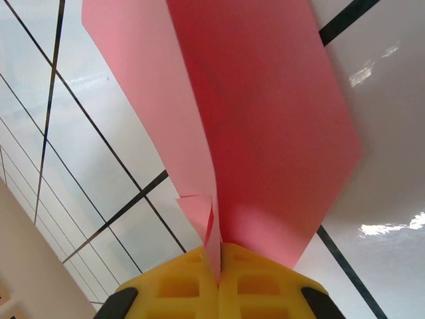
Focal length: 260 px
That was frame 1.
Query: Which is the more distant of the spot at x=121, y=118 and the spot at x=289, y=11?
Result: the spot at x=121, y=118
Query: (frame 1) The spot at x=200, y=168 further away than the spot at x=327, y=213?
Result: yes
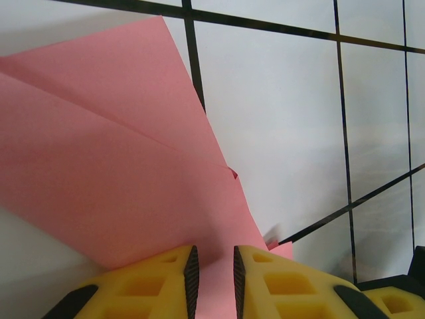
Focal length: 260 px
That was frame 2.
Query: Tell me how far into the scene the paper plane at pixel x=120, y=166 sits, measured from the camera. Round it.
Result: approx. 3 inches
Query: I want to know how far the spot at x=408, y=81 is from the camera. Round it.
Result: approx. 8 inches
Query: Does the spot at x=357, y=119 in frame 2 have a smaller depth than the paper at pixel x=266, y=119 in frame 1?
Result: no
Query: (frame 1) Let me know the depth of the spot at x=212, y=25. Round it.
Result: approx. 3 inches
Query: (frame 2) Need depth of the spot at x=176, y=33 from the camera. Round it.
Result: approx. 4 inches
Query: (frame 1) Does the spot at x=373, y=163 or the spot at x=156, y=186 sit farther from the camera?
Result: the spot at x=156, y=186
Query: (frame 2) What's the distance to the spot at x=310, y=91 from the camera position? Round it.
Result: approx. 5 inches
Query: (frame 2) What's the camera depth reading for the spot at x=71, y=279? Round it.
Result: approx. 3 inches
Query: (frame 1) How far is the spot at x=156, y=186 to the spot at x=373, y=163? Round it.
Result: approx. 4 inches
